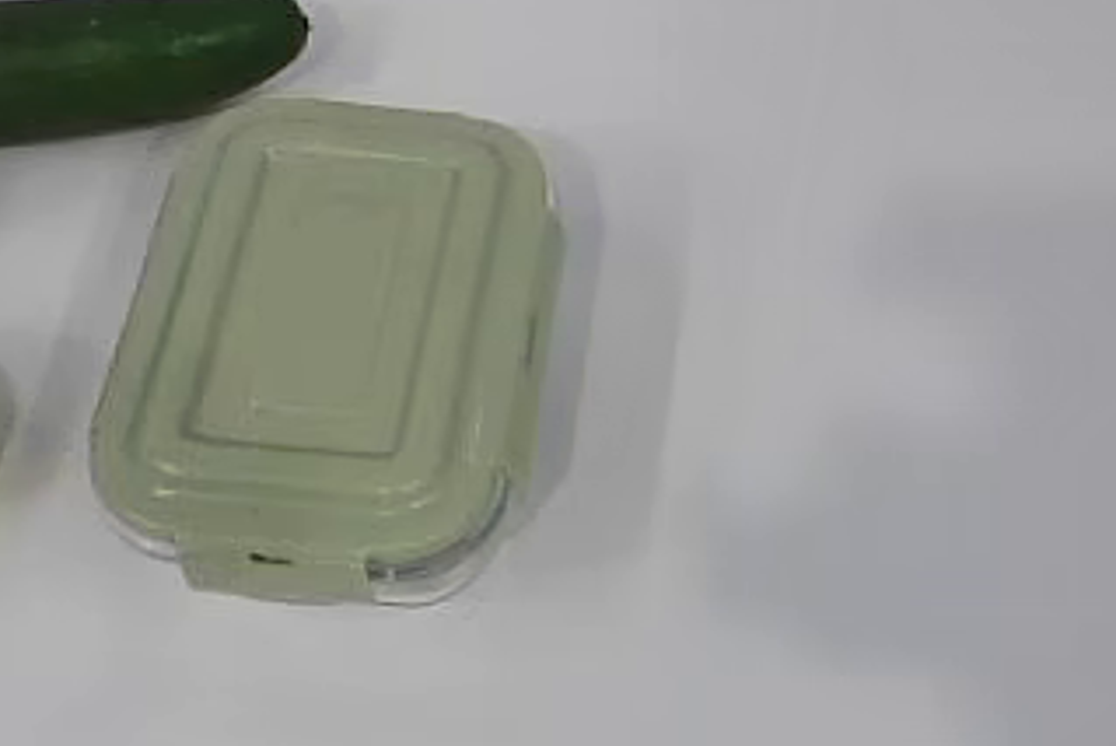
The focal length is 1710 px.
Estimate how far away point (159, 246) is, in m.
0.454
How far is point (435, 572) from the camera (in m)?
0.433
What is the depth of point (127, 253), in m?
0.524
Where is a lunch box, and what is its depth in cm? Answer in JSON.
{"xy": [330, 341], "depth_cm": 43.8}
